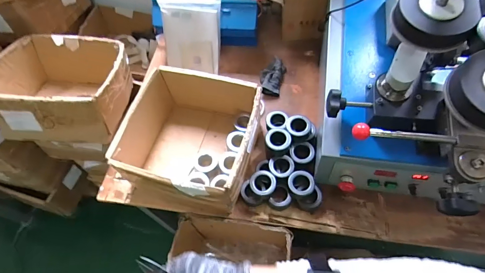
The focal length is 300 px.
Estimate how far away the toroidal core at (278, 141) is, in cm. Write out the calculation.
Edge pixels: (277, 128), (277, 156)
True size ≈ 7.5 cm
Size in pixels = 156 - 128 = 28 px
Distance from the camera = focal length * true size / size in pixels = 300 * 7.5 / 28 = 80.4 cm
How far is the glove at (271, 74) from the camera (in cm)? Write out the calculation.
Edge pixels: (277, 57), (267, 95)
True size ≈ 13.4 cm
Size in pixels = sqrt((277 - 267)^2 + (95 - 57)^2) = 39 px
Distance from the camera = focal length * true size / size in pixels = 300 * 13.4 / 39 = 103.1 cm
